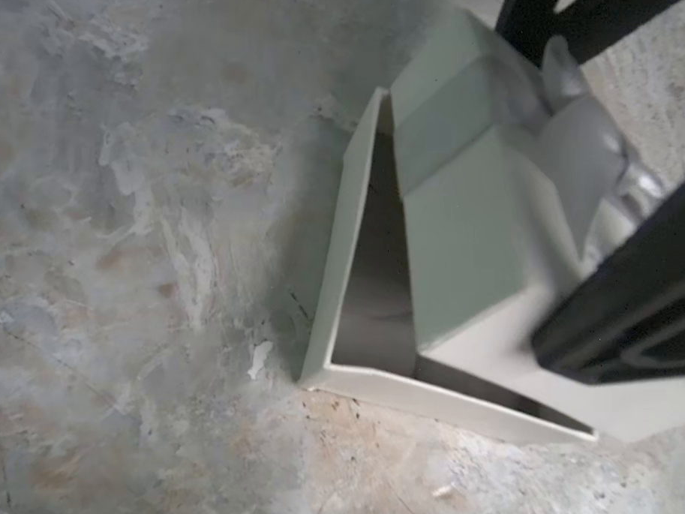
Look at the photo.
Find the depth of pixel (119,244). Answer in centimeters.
Around 14.3 cm.
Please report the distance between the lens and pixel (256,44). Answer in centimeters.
Around 17.6 cm.
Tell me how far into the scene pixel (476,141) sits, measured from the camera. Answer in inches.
Around 4.4 in.
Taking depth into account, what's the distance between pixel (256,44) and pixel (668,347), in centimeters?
Around 14.5 cm.
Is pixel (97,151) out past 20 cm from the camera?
No.
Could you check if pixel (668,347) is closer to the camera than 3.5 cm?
No.
